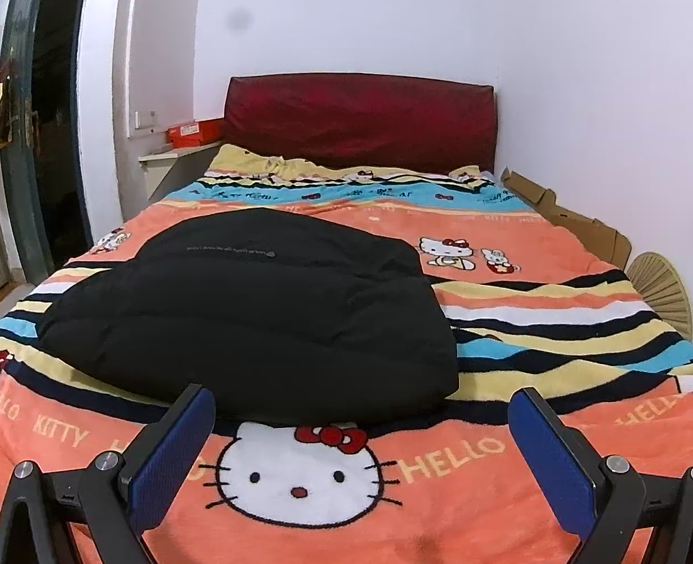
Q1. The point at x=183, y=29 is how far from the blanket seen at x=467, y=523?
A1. 226.2 cm.

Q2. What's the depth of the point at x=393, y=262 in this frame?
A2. 46.0 cm.

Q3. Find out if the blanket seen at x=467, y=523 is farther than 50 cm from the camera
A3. No.

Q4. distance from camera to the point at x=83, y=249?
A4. 144.4 cm.

